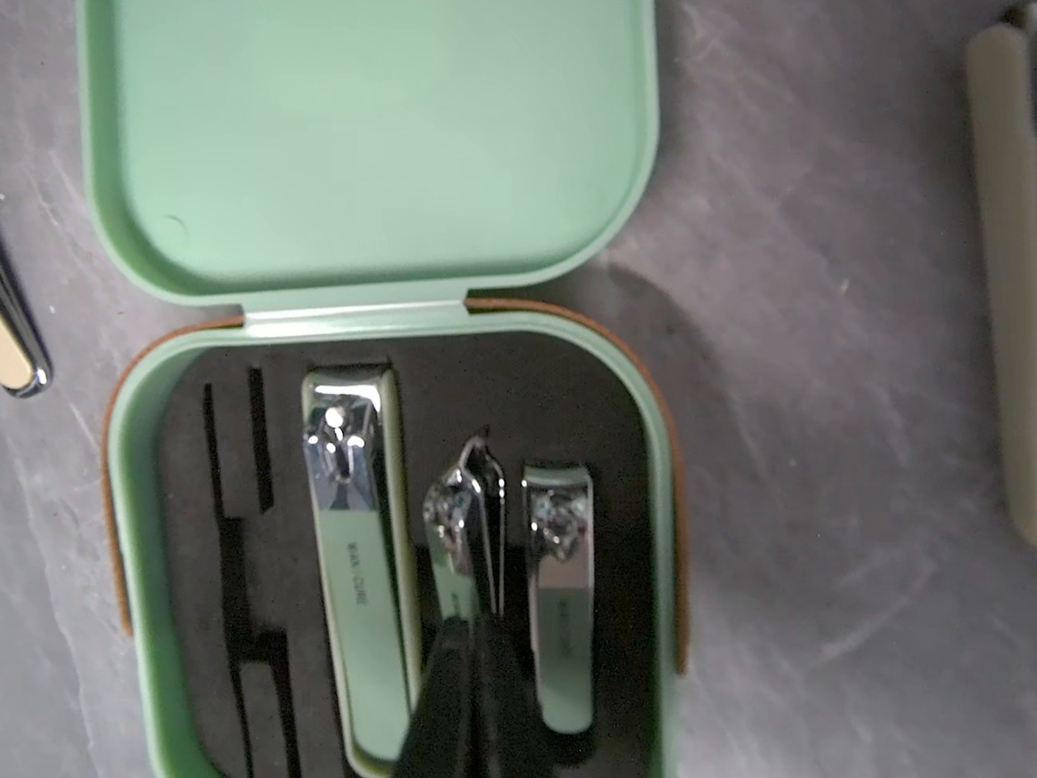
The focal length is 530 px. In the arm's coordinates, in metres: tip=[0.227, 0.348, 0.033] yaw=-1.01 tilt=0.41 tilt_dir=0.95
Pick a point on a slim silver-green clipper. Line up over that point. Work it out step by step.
Slim silver-green clipper: at (456, 524)
Where the gripper would land: (452, 619)
Gap right in the image ≈ 0.001 m
Gap up in the image ≈ 0.019 m
Image right, in the arm's axes = (cos(yaw), sin(yaw)) = (cos(-1.01), sin(-1.01)) = (0.532, -0.847)
Image up, in the arm's axes = (-sin(yaw), cos(yaw)) = (0.847, 0.532)
Move = gap right × image right + gap up × image up = 0.001 × (0.532, -0.847) + 0.019 × (0.847, 0.532) = (0.017, 0.009) m
New position = tip + move = (0.227, 0.348) + (0.017, 0.009) = (0.244, 0.357) m
Length of the move = √(0.017² + 0.009²) = 0.019 m
Lined up before moving (within 0.02 m)? 0.019 < 0.02, so yes
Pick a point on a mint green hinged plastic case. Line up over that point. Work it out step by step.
Mint green hinged plastic case: at (136, 537)
Where the gripper would land: (452, 619)
Gap right in the image ≈ -0.070 m
Gap up in the image ≈ 0.010 m
Image right, in the arm's axes = (cos(yaw), sin(yaw)) = (cos(-1.01), sin(-1.01)) = (0.532, -0.847)
Image up, in the arm's axes = (-sin(yaw), cos(yaw)) = (0.847, 0.532)
Move = gap right × image right + gap up × image up = -0.070 × (0.532, -0.847) + 0.010 × (0.847, 0.532) = (-0.029, 0.065) m
New position = tip + move = (0.227, 0.348) + (-0.029, 0.065) = (0.198, 0.413) m
Length of the move = √((-0.029)² + 0.065²) = 0.071 m
Lined up before moving (within 0.02 m)? 0.071 ≥ 0.02, so no
